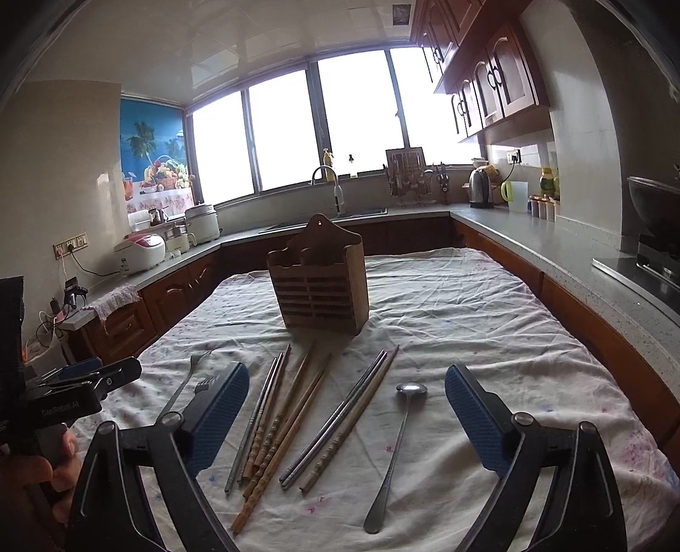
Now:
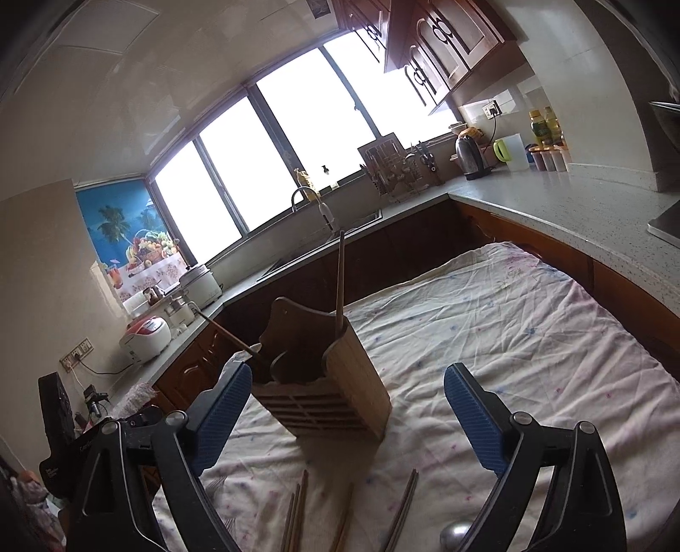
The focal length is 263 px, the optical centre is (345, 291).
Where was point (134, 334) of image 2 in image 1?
[133, 243]
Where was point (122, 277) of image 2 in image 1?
[133, 191]
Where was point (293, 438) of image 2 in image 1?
[284, 327]
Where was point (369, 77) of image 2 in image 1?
[418, 92]
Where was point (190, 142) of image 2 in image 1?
[238, 92]
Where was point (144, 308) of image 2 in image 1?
[145, 226]
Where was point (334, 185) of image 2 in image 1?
[353, 174]
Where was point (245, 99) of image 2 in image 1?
[302, 71]
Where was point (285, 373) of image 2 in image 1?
[309, 259]
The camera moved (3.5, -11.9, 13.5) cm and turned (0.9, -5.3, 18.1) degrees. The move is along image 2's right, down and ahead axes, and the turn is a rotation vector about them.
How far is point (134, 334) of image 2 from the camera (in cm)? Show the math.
Match in image 1: (133, 243)
Lens distortion: too large to triangulate
Depth by eye: about 107.1 cm
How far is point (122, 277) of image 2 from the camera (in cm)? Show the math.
Match in image 1: (133, 191)
Lens distortion: too large to triangulate
Depth by eye: about 143.9 cm
